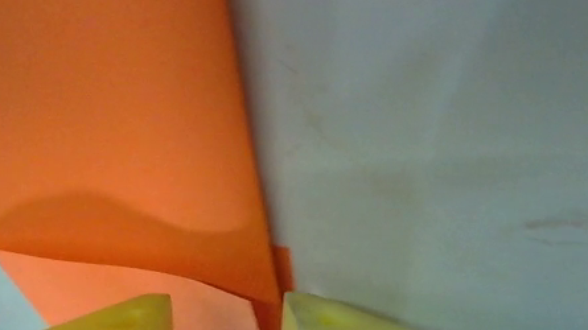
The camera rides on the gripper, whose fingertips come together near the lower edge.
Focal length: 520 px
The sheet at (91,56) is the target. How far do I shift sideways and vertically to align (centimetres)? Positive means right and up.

(-3.2, 3.4)

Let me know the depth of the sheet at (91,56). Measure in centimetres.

12.0

